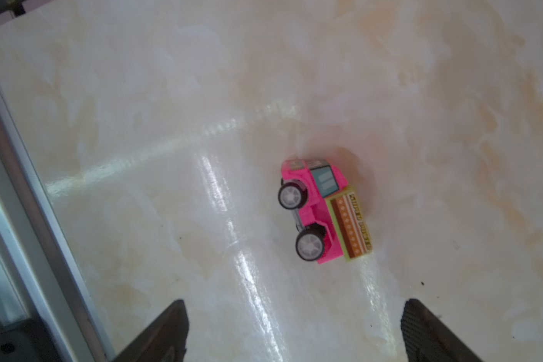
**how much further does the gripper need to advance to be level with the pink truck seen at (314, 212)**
3.5 cm

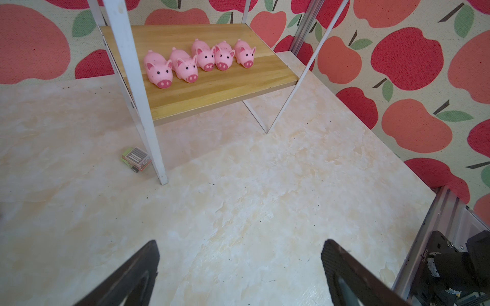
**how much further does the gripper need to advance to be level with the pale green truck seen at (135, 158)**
20.5 cm

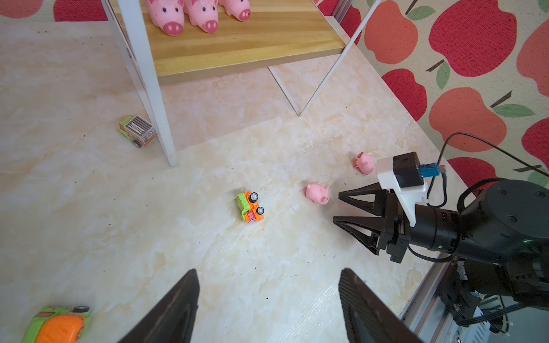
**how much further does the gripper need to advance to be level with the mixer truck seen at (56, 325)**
3.9 cm

